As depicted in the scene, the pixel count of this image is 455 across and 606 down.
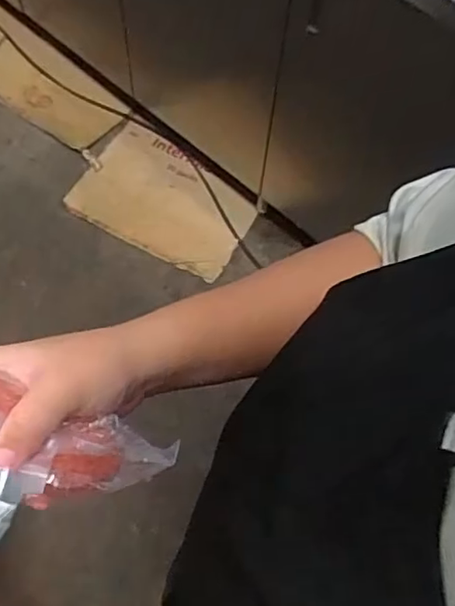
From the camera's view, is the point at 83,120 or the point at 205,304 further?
the point at 83,120

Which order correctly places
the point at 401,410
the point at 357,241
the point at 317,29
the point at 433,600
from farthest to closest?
1. the point at 317,29
2. the point at 357,241
3. the point at 401,410
4. the point at 433,600

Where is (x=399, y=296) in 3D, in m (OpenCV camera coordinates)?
(0.087, -0.002, 0.312)

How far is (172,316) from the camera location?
37.2 cm

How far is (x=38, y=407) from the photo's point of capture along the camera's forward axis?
27.9 centimetres

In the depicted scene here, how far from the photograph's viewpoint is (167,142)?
1.86 meters

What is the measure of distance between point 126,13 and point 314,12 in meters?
0.62

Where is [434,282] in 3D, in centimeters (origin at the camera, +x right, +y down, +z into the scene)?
(9.9, -0.8, 29.8)

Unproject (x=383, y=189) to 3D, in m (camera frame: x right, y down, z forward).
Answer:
(0.390, -0.274, 1.592)

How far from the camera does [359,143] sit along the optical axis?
4.886 feet

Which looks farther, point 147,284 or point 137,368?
point 147,284

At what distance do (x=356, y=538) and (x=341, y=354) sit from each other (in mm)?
111

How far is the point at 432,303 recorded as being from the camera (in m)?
0.29

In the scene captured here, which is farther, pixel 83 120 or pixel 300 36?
pixel 83 120

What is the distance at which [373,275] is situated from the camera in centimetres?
33.9

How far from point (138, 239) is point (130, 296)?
17.6 centimetres

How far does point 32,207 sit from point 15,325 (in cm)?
41.8

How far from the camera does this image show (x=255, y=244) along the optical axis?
174.0 centimetres

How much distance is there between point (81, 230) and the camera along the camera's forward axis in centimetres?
182.1

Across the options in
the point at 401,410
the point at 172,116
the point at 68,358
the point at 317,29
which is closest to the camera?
the point at 401,410

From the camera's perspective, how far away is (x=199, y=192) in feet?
5.93

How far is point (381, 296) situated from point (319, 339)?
4.7 centimetres

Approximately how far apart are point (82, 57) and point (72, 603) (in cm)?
159.8
